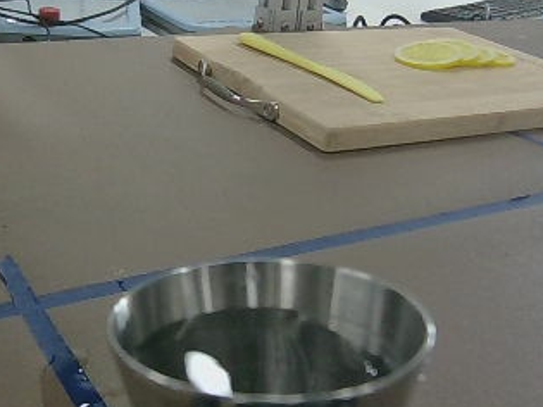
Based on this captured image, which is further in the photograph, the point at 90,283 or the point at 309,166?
the point at 309,166

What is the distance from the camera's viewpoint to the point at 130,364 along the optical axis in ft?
0.533

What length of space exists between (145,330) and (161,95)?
43.6cm

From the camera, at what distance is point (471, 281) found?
0.400m

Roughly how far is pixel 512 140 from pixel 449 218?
16.4 cm

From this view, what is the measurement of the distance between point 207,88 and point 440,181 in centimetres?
20.5

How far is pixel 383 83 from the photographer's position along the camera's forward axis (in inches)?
24.93

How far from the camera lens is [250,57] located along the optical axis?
658mm

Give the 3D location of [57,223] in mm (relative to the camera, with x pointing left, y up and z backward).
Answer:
(108, -10, -399)

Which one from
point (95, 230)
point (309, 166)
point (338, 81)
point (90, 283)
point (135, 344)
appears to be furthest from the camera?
point (338, 81)

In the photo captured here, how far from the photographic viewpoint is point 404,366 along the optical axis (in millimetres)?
175

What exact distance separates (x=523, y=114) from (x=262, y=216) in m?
0.269

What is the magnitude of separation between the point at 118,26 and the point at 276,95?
579 millimetres

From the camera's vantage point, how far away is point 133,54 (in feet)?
2.292

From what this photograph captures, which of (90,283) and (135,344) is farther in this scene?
(90,283)

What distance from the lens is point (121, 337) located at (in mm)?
177

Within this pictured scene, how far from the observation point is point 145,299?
0.190 meters

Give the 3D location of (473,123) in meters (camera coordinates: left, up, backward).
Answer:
(-0.144, 0.058, -0.587)

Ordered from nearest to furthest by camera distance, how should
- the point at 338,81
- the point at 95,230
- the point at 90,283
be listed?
the point at 90,283 → the point at 95,230 → the point at 338,81

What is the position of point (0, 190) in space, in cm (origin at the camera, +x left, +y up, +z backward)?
(14.7, 0.7, -42.5)

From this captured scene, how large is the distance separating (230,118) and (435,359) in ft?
0.933

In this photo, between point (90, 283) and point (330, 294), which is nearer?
point (330, 294)

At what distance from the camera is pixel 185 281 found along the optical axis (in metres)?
0.199
